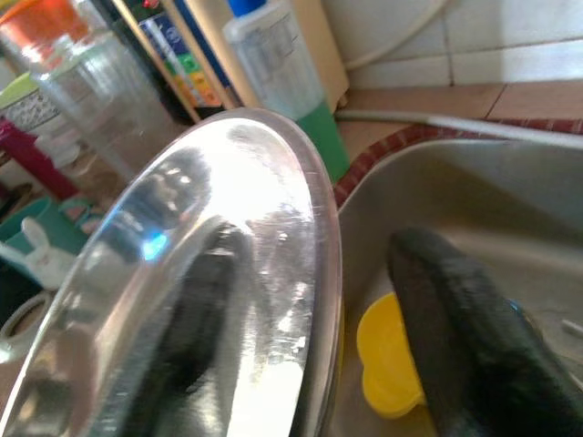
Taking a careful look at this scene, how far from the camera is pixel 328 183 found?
4.38 inches

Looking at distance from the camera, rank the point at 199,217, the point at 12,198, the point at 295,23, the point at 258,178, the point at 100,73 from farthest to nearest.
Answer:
the point at 12,198 → the point at 100,73 → the point at 295,23 → the point at 199,217 → the point at 258,178

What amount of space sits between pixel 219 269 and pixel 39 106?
0.406 m

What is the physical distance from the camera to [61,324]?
0.192 m

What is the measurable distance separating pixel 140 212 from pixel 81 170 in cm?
26.7

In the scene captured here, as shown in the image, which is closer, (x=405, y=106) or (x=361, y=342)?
(x=361, y=342)

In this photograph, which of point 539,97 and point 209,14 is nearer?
point 209,14

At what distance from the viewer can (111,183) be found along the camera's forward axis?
424 mm

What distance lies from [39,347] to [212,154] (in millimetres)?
132

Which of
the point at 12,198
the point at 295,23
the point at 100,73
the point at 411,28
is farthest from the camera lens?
the point at 12,198

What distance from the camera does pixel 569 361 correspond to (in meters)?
0.320

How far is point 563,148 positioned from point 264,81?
25.2 centimetres

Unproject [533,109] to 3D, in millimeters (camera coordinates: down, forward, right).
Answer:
(-96, 333, 222)

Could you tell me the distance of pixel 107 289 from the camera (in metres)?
0.200

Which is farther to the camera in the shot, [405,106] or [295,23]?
[405,106]

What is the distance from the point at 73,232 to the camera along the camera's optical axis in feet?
1.388

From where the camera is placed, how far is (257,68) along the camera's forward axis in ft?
0.987

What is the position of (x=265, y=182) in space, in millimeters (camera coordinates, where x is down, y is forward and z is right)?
(-12, 145, -10)

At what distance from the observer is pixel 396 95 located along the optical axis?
445 millimetres

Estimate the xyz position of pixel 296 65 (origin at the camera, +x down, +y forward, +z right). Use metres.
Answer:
(-0.124, 0.303, 0.004)

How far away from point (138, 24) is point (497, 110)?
0.370 m

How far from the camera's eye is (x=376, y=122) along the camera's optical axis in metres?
0.422

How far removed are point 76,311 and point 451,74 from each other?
417 mm
